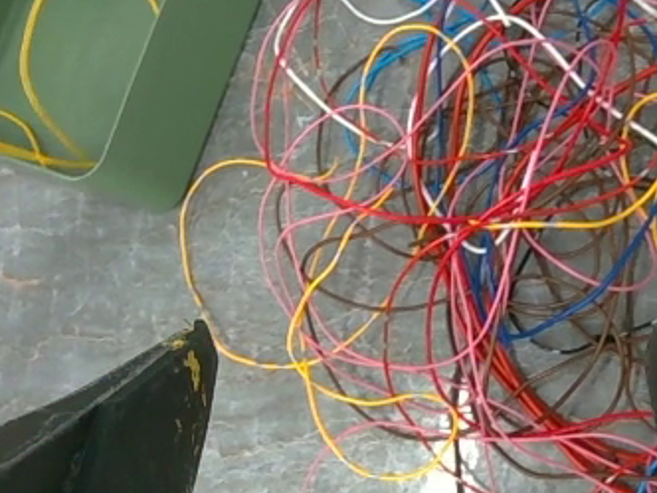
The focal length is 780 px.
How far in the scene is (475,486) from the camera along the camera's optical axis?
300mm

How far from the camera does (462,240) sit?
0.305m

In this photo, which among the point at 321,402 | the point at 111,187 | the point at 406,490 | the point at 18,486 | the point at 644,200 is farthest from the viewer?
the point at 111,187

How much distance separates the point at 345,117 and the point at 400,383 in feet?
0.421

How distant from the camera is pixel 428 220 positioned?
0.316 meters

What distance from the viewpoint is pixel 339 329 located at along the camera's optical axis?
34.5 cm

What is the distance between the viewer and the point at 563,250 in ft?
0.995

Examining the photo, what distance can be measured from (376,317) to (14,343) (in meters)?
0.210

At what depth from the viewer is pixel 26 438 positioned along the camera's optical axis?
99 millimetres

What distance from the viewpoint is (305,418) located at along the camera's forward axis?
0.342 metres

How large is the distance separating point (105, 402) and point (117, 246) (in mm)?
317

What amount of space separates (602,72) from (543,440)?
150mm

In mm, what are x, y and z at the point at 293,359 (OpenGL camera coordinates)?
(-14, -50, -352)

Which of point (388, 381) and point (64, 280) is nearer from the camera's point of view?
point (388, 381)

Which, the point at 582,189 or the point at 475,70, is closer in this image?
the point at 582,189

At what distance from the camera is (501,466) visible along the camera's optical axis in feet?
0.976

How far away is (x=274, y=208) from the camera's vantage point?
378 mm

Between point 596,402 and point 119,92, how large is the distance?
303 millimetres

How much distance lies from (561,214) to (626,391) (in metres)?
0.076

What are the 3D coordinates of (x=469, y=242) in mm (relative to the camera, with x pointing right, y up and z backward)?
(58, 2, -314)

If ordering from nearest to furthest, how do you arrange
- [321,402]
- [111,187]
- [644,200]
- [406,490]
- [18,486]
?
[18,486], [644,200], [406,490], [321,402], [111,187]

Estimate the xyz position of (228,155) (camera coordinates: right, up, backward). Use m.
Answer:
(-0.049, 0.046, -0.397)

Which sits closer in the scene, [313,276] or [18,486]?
[18,486]
